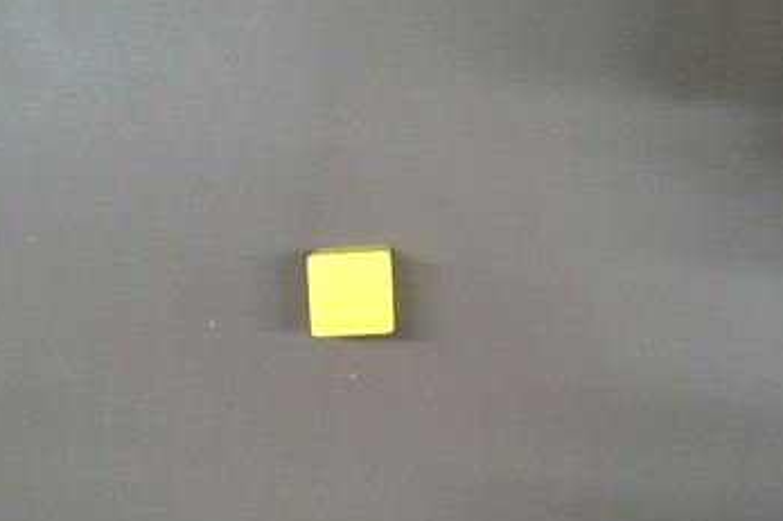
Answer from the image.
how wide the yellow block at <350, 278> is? 4.9cm
